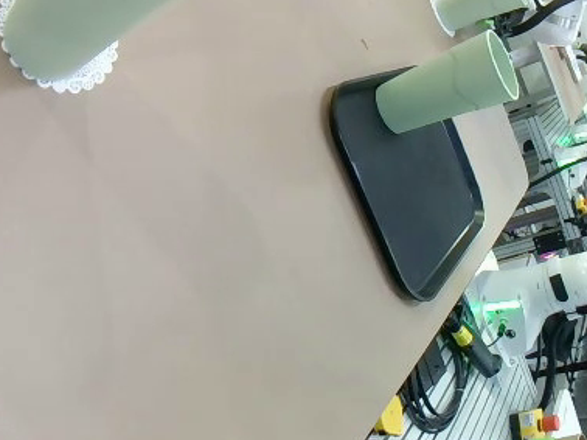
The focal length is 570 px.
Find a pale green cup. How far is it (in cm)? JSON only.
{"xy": [471, 78], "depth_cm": 58.2}
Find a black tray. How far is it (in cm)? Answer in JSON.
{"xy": [415, 184], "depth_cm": 70.6}
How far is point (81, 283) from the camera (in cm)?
30.1
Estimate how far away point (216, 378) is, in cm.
37.4
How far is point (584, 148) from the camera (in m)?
2.777
